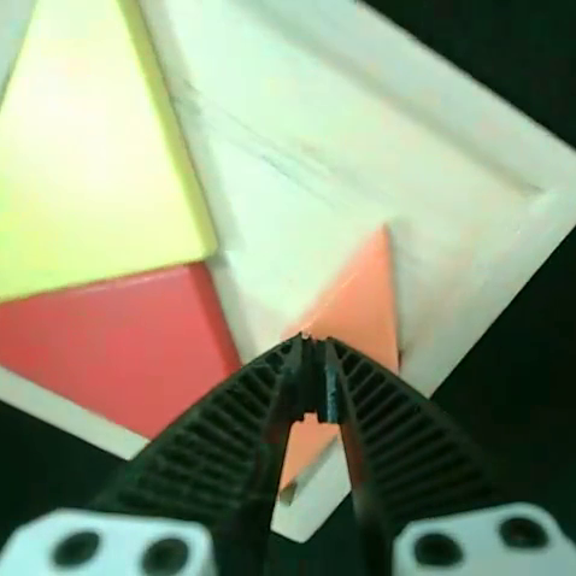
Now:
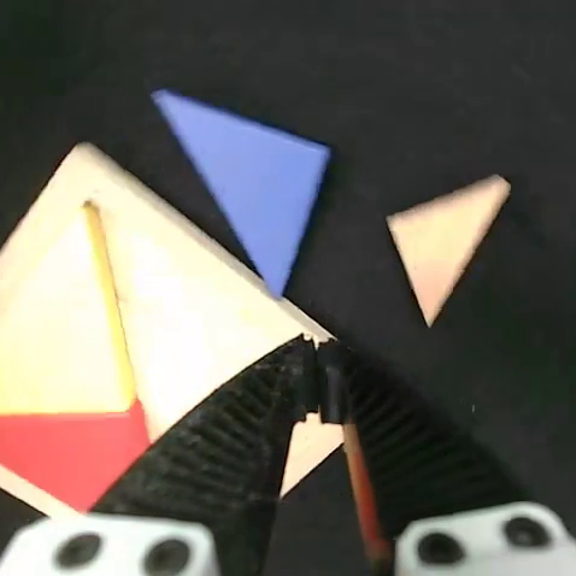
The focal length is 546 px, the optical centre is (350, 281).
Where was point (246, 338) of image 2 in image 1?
[295, 45]
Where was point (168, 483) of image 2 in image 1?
on the gripper
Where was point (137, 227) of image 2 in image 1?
out of view
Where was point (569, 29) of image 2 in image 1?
out of view
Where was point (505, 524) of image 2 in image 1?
on the gripper
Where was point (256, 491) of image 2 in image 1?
on the gripper
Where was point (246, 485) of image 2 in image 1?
on the gripper
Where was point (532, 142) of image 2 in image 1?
out of view
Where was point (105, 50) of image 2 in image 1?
out of view
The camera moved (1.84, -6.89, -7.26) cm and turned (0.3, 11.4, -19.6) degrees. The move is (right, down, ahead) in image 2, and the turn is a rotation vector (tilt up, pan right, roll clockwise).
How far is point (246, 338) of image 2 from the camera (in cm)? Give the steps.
In image 1: (295, 45)
Lens distortion: small
Without the rotation = (295, 45) rotated by (-0.3, -11.4, 19.6) degrees = (270, 19)
Shift in y = 19 - 338 = -319 px
Pixels from centre = 19 - 281 = -262 px
Depth = (focal length * move down - pixels from centre * move ahead) / shift = (546 * (-6.89) - (-262) * (-7.26)) / (-319) = (-3761.94 - 1902.12) / (-319) = -5664.06 / (-319) = 17.8 cm
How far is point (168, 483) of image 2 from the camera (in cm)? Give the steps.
In image 1: it moves with the camera, so can't triangulate
Depth by eye: about 8.5 cm
